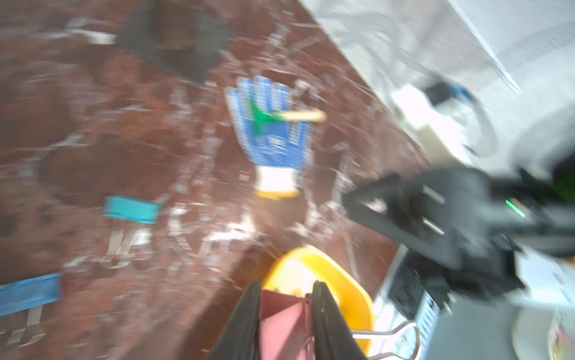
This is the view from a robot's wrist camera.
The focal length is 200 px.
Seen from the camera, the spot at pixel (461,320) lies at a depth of 42.4 cm.
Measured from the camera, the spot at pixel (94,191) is 25.8 cm away.
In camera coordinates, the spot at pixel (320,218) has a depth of 36.9 cm.
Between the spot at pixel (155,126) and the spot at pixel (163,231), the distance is 14.8 cm.
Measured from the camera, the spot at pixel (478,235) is 15.7 cm away.
